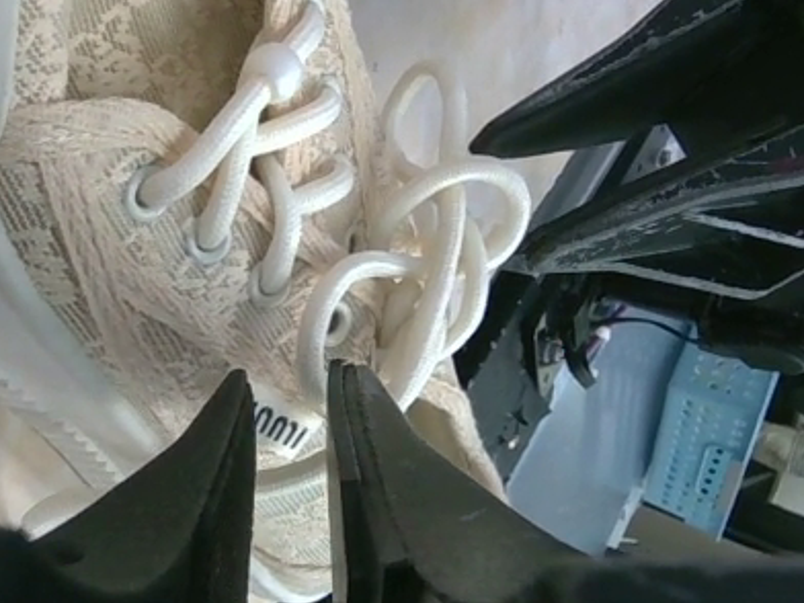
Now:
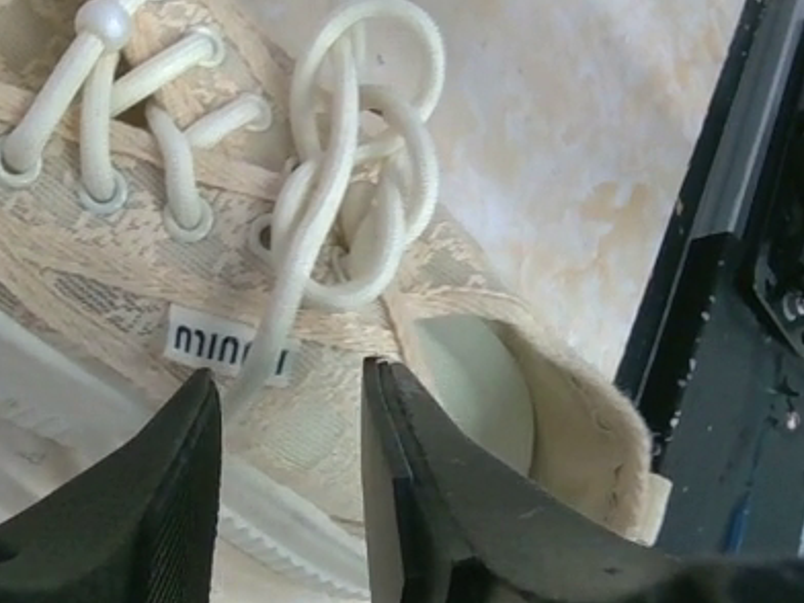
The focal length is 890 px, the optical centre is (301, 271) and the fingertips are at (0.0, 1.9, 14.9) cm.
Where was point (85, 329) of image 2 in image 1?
[145, 373]
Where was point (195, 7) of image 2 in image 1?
[334, 56]
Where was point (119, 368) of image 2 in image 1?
[157, 411]
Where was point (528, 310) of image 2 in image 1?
[463, 403]
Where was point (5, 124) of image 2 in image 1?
[154, 155]
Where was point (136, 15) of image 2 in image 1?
[302, 67]
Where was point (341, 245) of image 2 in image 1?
[378, 340]
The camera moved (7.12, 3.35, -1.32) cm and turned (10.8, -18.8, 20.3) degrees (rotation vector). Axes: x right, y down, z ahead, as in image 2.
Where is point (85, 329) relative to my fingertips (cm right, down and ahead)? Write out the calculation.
Same point in image 1: (145, 373)
Lens distortion: small
Without the rotation = (145, 373) rotated by (-10.8, 18.8, -20.3) degrees = (513, 545)
Disparity in x = 513 - 85 = 428 px
Pixels from centre = 513 - 301 = 212 px
Depth = (focal length * move right - pixels from centre * move ahead) / disparity = (890 * 7.12 - 212 * (-1.32)) / 428 = (6336.8 - (-279.84)) / 428 = 6616.64 / 428 = 15.5 cm
Right of the camera = (x - centre x) * depth / focal length = (85 - 301) * 15.5 / 890 = -3.8 cm
Down from the camera = (y - centre y) * depth / focal length = (329 - 271) * 15.5 / 890 = 1.0 cm
Offset = (right, down, depth) - fingertips = (-3.8, 1.0, 15.5) - (0.0, 1.9, 14.9) = (-3.8, -0.9, 0.6) cm
Between the fingers? maybe
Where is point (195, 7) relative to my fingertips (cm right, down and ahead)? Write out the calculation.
Same point in image 1: (334, 56)
Lens distortion: small
Without the rotation = (334, 56) rotated by (-10.8, 18.8, -20.3) degrees = (579, 168)
Disparity in x = 579 - 195 = 384 px
Pixels from centre = 579 - 301 = 278 px
Depth = (focal length * move right - pixels from centre * move ahead) / disparity = (890 * 7.12 - 278 * (-1.32)) / 384 = (6336.8 - (-366.96)) / 384 = 6703.76 / 384 = 17.5 cm
Right of the camera = (x - centre x) * depth / focal length = (195 - 301) * 17.5 / 890 = -2.1 cm
Down from the camera = (y - centre y) * depth / focal length = (7 - 271) * 17.5 / 890 = -5.2 cm
Offset = (right, down, depth) - fingertips = (-2.1, -5.2, 17.5) - (0.0, 1.9, 14.9) = (-2.1, -7.1, 2.6) cm
Between the fingers? no
